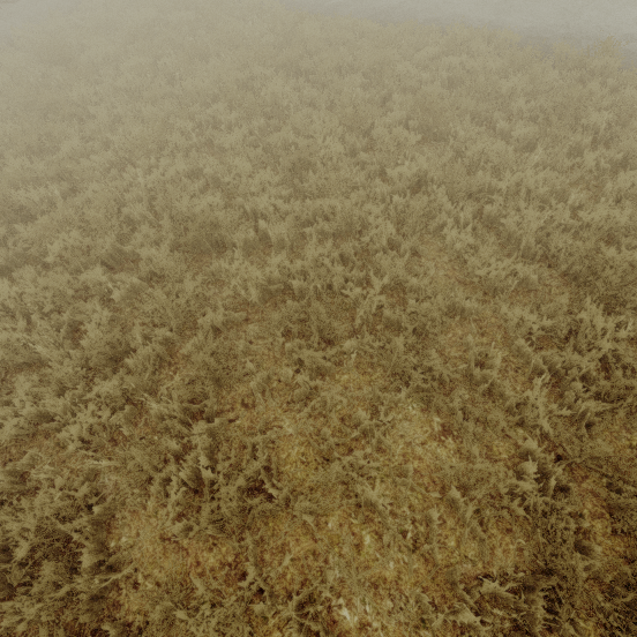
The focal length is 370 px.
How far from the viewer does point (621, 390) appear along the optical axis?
357 centimetres

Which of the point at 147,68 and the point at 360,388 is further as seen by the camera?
the point at 147,68

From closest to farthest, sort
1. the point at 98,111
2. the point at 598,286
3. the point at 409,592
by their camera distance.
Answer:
the point at 409,592 < the point at 598,286 < the point at 98,111

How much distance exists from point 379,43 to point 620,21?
645 cm

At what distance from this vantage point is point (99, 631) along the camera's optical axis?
3.17m

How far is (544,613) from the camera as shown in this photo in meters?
2.91

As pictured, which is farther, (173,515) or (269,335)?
(269,335)

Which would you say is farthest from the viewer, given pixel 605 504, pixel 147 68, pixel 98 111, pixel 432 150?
pixel 147 68

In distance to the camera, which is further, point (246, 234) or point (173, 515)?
point (246, 234)

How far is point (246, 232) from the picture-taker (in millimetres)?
5366

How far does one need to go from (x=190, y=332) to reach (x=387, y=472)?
2851 mm

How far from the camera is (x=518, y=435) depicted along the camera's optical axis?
3.75 m

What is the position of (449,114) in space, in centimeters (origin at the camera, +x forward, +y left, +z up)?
(628, -228, 356)

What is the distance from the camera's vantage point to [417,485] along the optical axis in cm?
358

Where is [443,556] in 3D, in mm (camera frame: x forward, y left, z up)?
(3266, -1059, -2011)

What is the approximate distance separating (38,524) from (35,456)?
1.05 metres

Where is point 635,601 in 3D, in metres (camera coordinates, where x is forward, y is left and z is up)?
(2.85, -2.31, -2.06)

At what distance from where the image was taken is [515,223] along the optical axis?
4840mm

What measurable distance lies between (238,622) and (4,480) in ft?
9.00

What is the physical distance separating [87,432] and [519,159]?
6.52m

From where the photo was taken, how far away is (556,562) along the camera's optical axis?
2.85 meters

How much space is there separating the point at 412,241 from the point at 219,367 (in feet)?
9.91

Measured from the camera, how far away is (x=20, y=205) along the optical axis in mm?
6080
